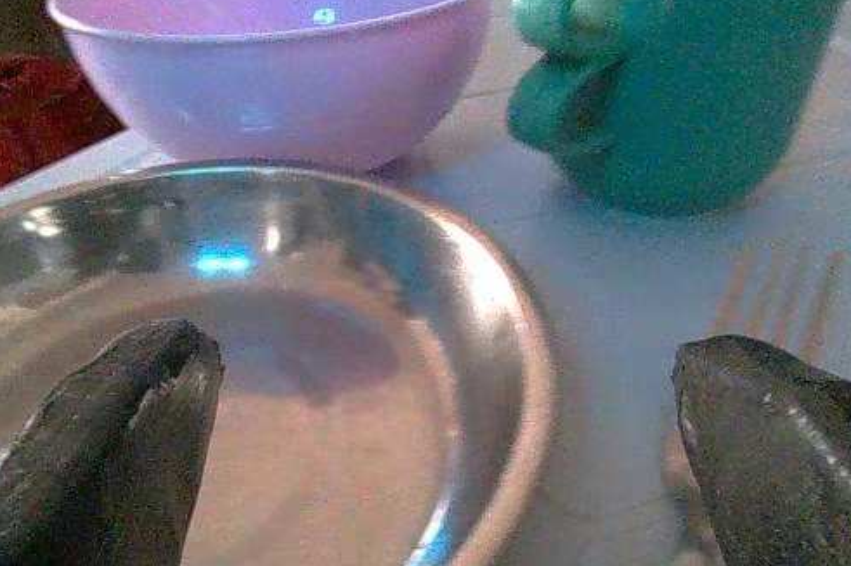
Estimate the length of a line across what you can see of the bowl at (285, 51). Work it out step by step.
Actual size ~ 12.8 cm
Edges: (71, 51), (479, 51)
Size in pixels = 479 - 71 = 408 px
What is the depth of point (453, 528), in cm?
13.6
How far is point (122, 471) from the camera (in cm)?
6.8
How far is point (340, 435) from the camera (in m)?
0.160
